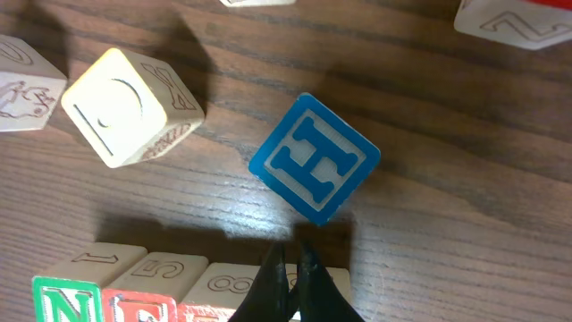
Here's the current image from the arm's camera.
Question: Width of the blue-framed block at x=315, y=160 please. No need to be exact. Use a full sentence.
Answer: The real width of the blue-framed block at x=315, y=160 is roughly 3 centimetres.

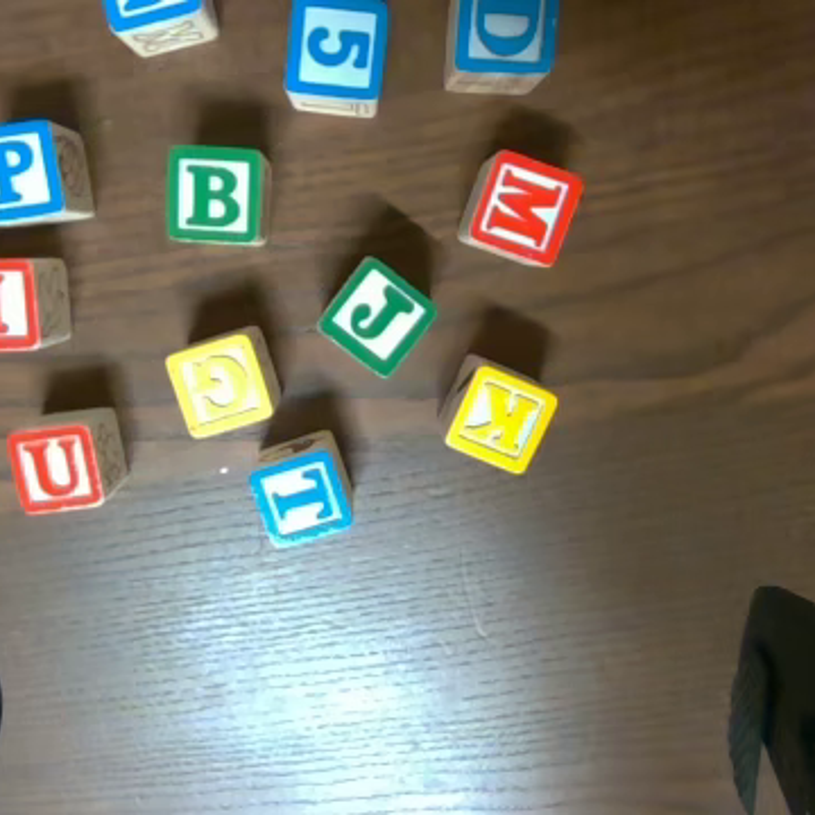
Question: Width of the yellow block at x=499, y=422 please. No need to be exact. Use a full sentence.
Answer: The real width of the yellow block at x=499, y=422 is roughly 3 centimetres.

